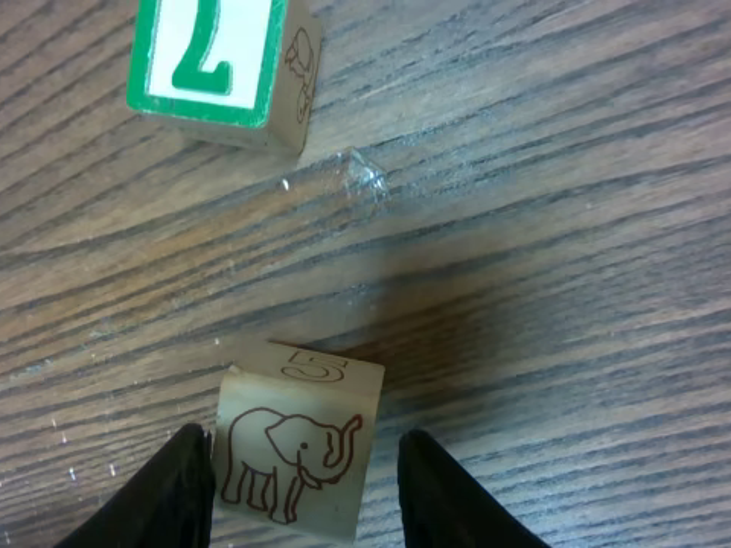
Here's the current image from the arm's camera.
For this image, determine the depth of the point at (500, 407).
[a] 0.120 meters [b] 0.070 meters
[a] 0.120 meters
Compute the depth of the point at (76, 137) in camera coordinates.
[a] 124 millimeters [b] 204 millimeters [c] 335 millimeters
[a] 124 millimeters
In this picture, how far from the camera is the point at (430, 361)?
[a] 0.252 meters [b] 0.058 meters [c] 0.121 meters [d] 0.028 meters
[c] 0.121 meters
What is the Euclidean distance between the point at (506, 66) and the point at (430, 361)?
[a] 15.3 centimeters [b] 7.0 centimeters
[b] 7.0 centimeters
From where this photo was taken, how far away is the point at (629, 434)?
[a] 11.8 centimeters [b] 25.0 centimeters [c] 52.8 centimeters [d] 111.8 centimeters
[a] 11.8 centimeters
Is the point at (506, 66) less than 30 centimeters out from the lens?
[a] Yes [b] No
[a] Yes
